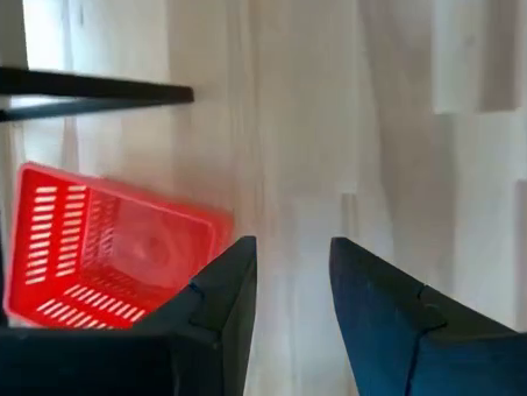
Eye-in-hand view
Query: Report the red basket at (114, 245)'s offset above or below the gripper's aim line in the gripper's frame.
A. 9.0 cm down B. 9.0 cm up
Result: A. 9.0 cm down
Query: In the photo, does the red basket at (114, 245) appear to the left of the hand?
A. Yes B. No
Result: A. Yes
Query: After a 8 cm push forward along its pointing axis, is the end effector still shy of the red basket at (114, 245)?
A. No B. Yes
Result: B. Yes
